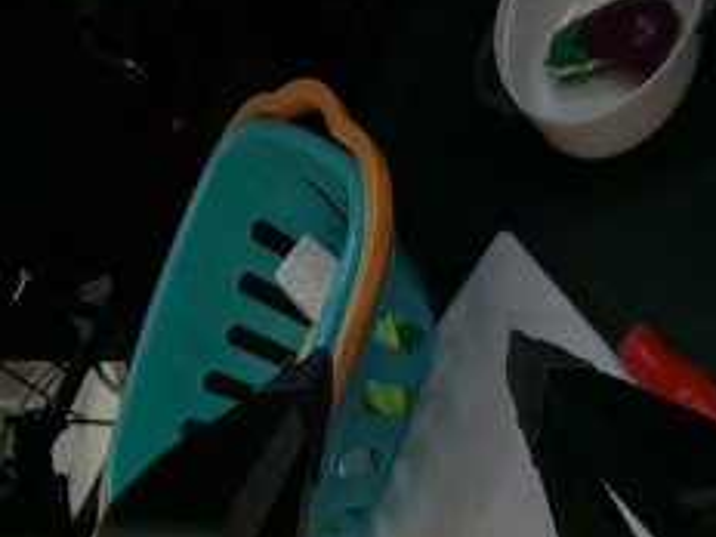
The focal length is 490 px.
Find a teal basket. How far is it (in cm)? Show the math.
Pixel: (217, 282)
Endpoints: (160, 285), (417, 381)
Size in pixels = √((417 - 160)² + (381 - 285)²) = 274 px
True size ≈ 17.9 cm
Distance = focal length · true size / size in pixels = 490 · 17.9 / 274 = 32.0 cm
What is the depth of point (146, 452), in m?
0.346
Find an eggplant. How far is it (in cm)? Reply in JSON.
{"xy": [628, 32], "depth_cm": 27.5}
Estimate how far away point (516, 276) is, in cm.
31.8
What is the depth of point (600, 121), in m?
0.258
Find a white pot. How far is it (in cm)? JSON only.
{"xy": [526, 97], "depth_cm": 30.5}
